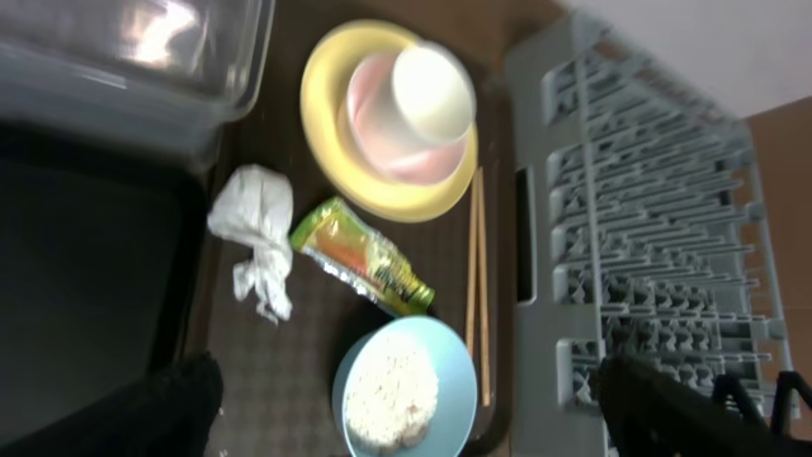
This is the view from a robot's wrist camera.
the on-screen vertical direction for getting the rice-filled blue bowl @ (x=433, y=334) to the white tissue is up
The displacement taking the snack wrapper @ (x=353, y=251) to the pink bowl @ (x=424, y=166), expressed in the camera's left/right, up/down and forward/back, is 5.8 cm right, 7.1 cm up and 1.2 cm forward.
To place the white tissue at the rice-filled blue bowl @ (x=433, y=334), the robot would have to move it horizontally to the right in the image.
